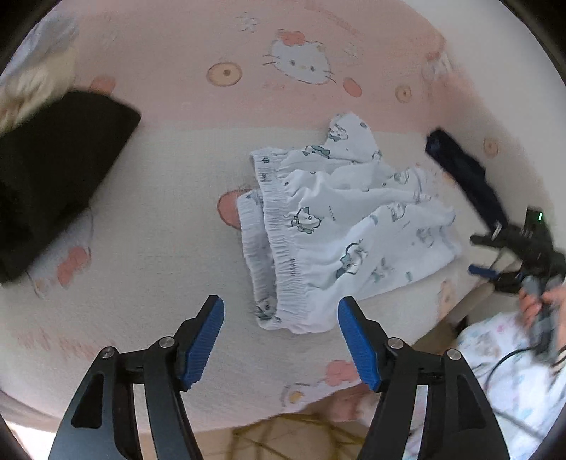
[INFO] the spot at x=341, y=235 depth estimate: 201 mm
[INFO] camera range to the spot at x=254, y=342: 174 mm
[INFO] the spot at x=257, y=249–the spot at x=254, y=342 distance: 84 mm
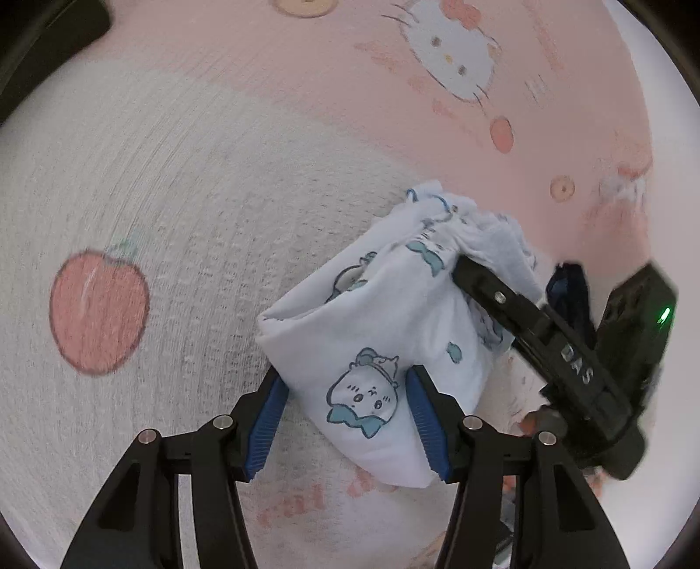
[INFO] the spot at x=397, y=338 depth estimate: 118 mm
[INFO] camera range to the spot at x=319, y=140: 165 mm
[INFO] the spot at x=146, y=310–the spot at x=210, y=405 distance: 54 mm
